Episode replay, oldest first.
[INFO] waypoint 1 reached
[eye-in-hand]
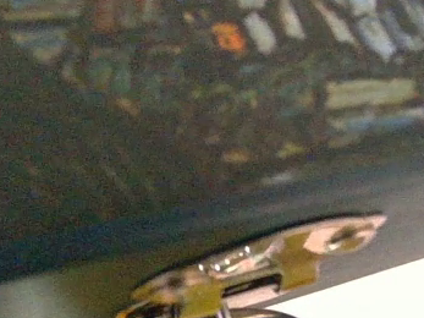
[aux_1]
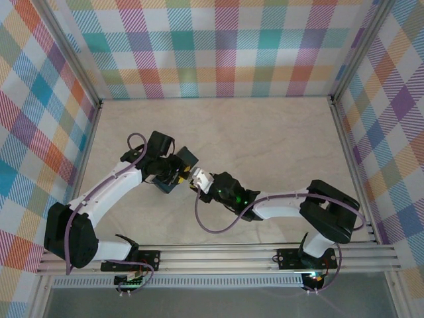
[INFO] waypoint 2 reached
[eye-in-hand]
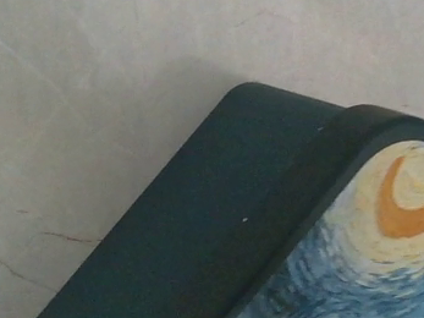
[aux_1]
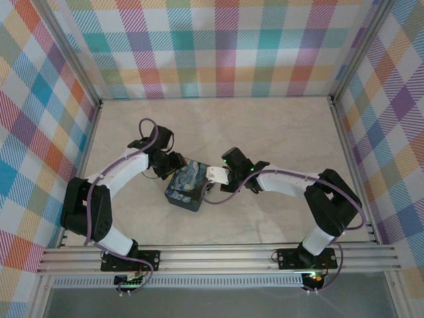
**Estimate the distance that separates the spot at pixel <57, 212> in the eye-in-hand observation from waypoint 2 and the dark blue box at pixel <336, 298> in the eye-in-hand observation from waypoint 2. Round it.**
9 cm

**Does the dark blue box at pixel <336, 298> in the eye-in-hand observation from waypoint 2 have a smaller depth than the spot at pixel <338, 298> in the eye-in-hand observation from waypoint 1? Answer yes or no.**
yes

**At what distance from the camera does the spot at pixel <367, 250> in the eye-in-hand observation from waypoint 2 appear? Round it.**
10 cm

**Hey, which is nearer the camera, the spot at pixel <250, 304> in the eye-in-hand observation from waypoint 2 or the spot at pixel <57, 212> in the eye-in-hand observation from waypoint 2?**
the spot at pixel <250, 304> in the eye-in-hand observation from waypoint 2

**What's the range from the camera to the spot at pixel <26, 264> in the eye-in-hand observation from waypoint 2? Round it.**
15 cm

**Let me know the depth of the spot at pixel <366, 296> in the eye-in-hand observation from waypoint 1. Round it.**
39 cm

